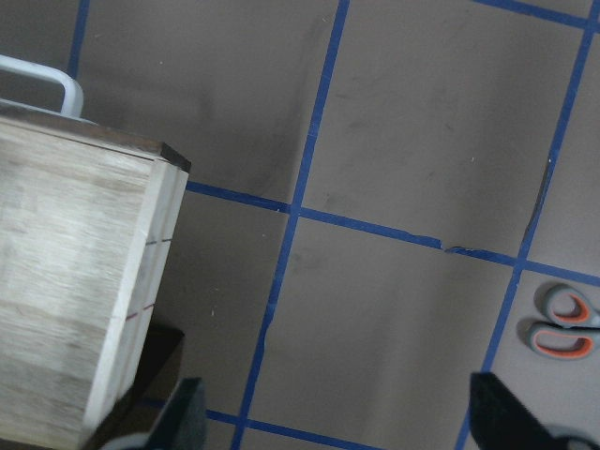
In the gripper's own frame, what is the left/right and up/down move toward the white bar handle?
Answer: 0.211 m left and 0.154 m up, roughly.
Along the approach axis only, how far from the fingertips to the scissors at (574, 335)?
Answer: Still 0.285 m.
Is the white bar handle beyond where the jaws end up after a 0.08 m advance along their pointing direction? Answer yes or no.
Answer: yes
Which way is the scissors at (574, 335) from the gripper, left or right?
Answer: Right, no doubt.
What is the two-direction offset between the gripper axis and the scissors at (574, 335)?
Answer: Move the gripper 0.268 m right and 0.085 m down.
